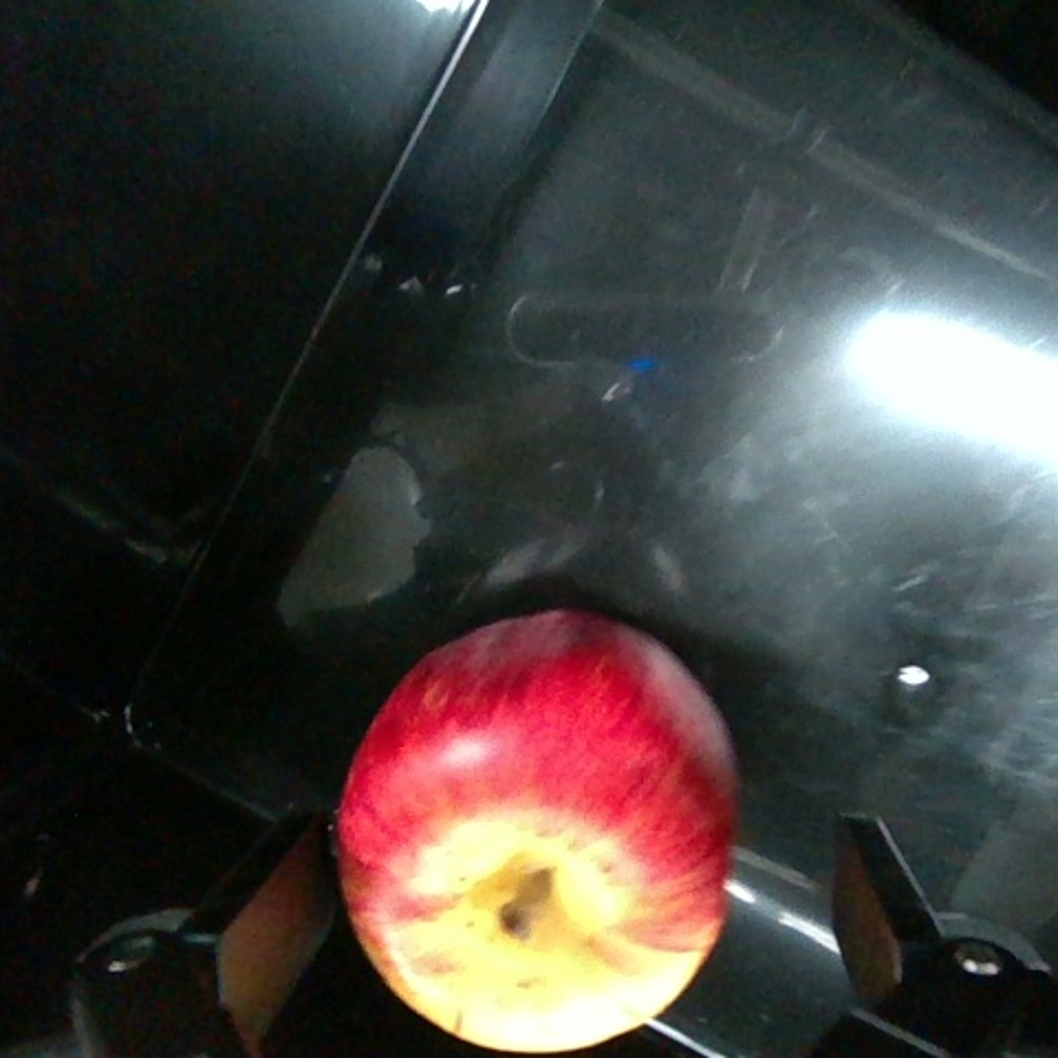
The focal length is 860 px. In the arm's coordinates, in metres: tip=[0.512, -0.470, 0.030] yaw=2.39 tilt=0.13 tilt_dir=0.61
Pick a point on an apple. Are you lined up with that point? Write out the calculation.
Apple: at (536, 810)
Where the gripper would land: (581, 861)
Offset right in the image ≈ -0.003 m
Offset up in the image ≈ 0.028 m
Image right, in the arm's axes = (cos(yaw), sin(yaw)) = (cos(2.39), sin(2.39)) = (-0.731, 0.683)
Image up, in the arm's axes = (-sin(yaw), cos(yaw)) = (-0.683, -0.731)
Move = offset right * image right + offset up * image up = -0.003 * (-0.731, 0.683) + 0.028 * (-0.683, -0.731) = (-0.017, -0.023) m
Target = tip + move = (0.512, -0.470) + (-0.017, -0.023) = (0.495, -0.493) m
Length of the move = sqrt((-0.017)^2 + (-0.023)^2) = 0.029 m
Lined up (within 0.02 m)? 0.029 >= 0.02, so no
